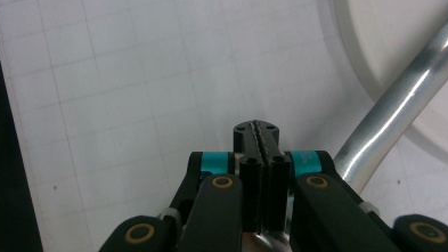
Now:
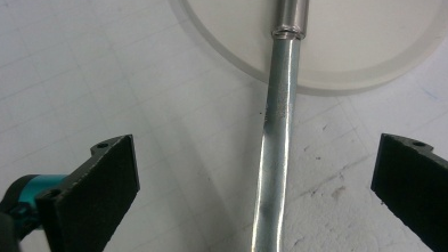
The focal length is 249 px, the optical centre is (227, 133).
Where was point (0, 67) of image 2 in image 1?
[104, 54]
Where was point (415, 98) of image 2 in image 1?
out of view
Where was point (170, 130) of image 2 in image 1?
hidden
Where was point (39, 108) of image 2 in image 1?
[137, 113]
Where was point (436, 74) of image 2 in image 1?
out of view
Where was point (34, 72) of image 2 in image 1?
[139, 67]
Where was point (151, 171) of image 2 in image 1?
hidden
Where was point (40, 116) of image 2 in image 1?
[137, 123]
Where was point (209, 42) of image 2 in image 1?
[357, 75]
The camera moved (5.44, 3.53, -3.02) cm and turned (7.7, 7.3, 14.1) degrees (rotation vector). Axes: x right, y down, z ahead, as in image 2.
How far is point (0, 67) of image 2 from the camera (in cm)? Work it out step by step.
Same point in image 1: (104, 54)
Lens distortion: small
With the camera's turn undone = (104, 54) rotated by (-7.7, -7.3, -14.1) degrees = (53, 122)
Parallax in y = 122 - 67 = 55 px
Pixels from centre = 122 - 133 = -11 px
Depth = (focal length × move down - pixels from centre × move ahead) / parallax = (249 × 3.53 - (-11) × (-3.02)) / 55 = (878.97 - 33.22) / 55 = 845.75 / 55 = 15.4 cm
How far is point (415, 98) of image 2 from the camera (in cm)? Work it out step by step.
Same point in image 1: out of view, so can't triangulate
Depth ≈ 17.2 cm
